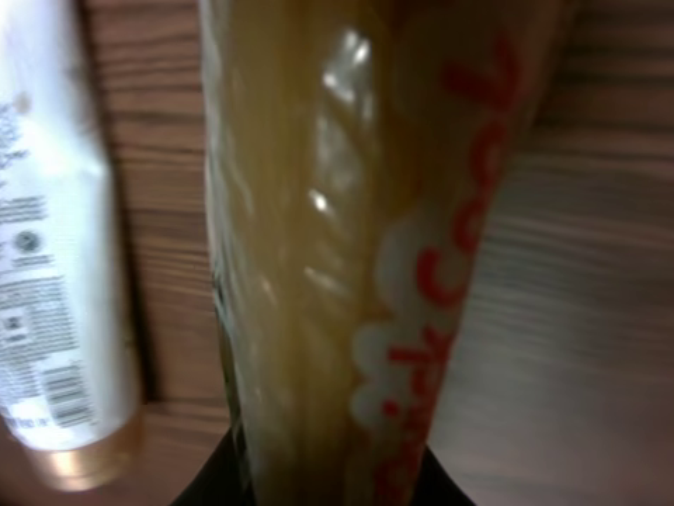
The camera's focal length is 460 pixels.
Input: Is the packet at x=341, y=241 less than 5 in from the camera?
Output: yes
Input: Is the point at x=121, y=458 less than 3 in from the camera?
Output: no
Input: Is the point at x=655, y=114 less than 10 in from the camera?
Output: yes
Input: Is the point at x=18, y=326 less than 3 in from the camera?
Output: no
